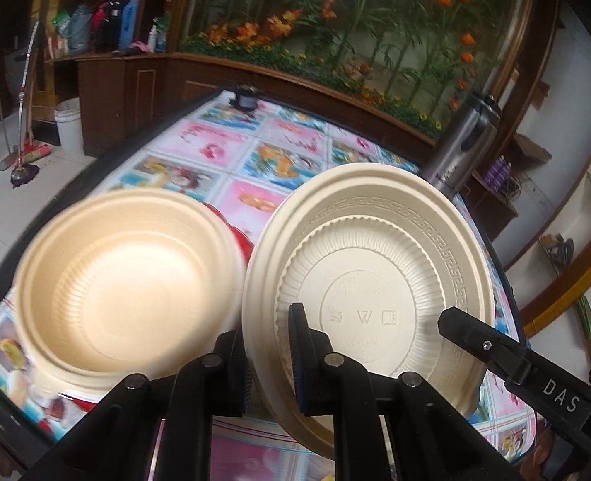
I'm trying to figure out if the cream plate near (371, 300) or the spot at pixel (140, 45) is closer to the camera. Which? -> the cream plate near (371, 300)
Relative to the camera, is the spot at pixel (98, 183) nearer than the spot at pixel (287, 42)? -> yes
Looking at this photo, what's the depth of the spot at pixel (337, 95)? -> 1.154m
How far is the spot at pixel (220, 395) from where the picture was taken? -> 0.066m
